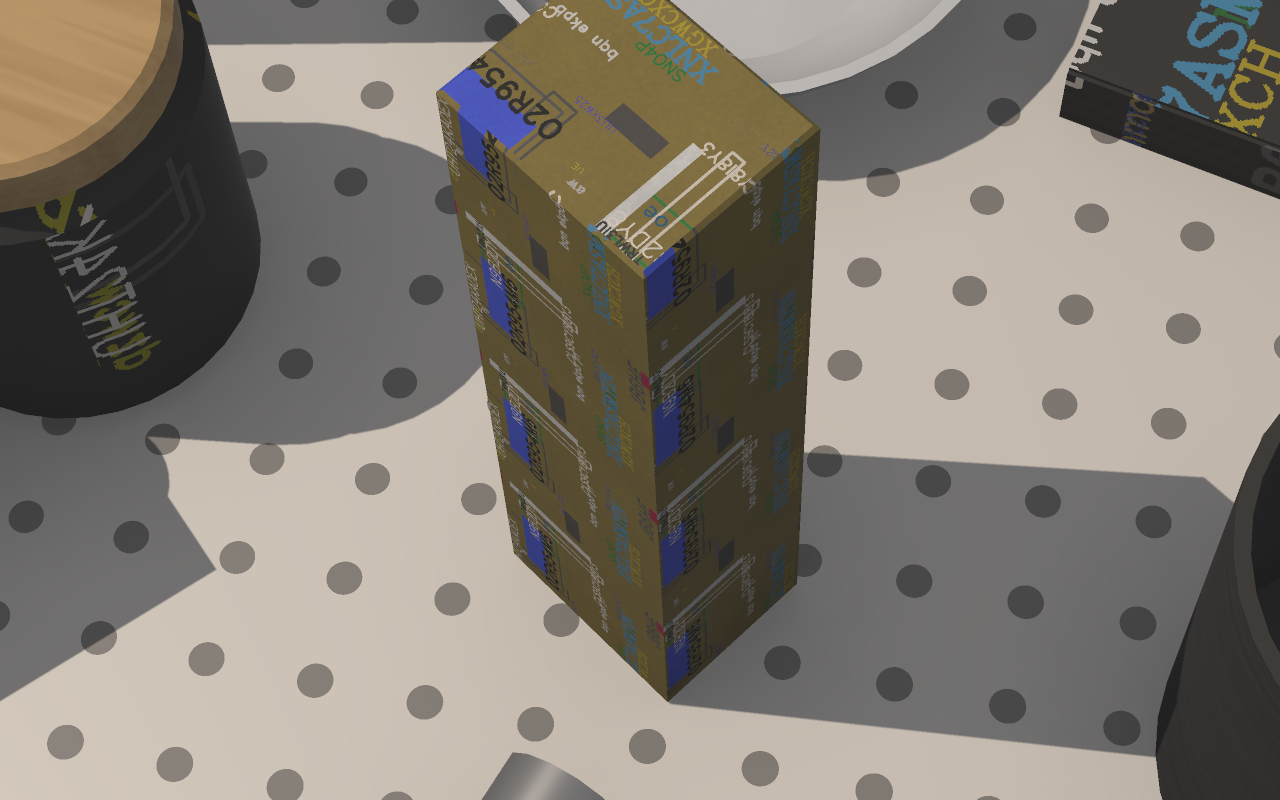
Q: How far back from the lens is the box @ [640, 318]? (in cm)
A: 44.4 cm
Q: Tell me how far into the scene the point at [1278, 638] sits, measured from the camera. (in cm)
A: 59.0 cm
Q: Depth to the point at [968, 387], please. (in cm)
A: 62.2 cm
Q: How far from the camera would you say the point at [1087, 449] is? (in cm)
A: 61.5 cm
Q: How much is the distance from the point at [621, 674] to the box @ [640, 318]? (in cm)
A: 16.6 cm
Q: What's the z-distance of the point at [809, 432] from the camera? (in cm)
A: 61.8 cm
